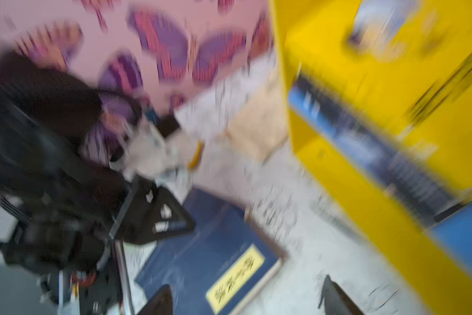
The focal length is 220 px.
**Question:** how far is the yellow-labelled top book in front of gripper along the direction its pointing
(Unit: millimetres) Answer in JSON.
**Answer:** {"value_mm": 126}

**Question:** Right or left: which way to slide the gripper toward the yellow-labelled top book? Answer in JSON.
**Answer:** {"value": "right"}

